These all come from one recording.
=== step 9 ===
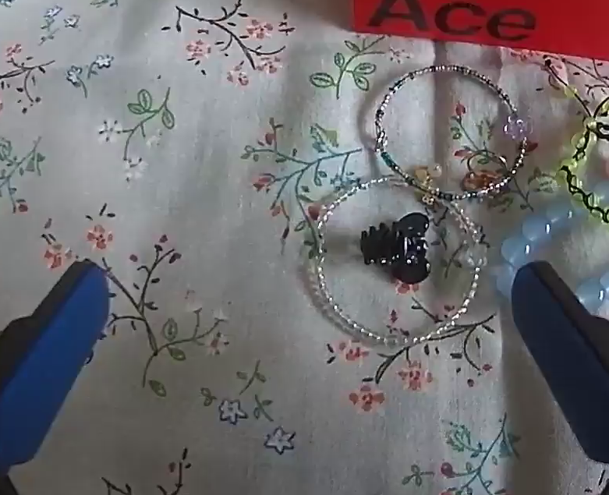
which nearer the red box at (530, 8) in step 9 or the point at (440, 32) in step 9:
the red box at (530, 8) in step 9
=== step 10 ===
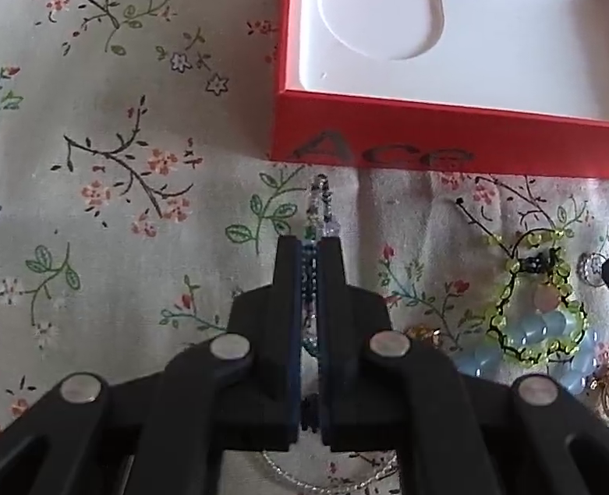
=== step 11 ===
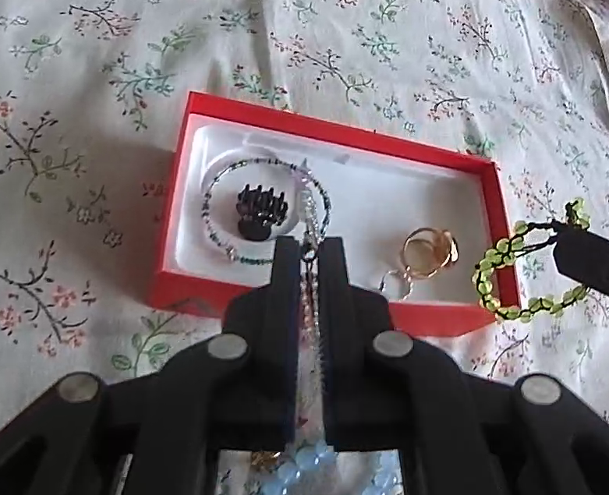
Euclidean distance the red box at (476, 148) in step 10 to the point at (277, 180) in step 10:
3 inches
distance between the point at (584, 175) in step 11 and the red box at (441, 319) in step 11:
11 inches
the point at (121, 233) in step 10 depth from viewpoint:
7 inches
